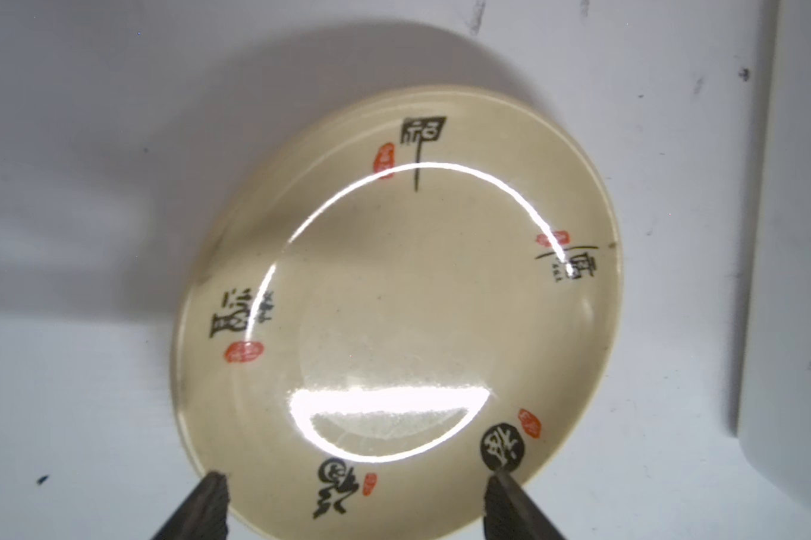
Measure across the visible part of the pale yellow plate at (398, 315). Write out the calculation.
Actual size ≈ 14.7 cm
Opposite edges: (194, 468), (597, 172)
Apparent size = sqrt((597 - 194)^2 + (468 - 172)^2) = 500 px
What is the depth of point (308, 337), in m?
0.128
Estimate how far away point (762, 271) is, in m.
0.164
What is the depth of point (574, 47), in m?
0.126
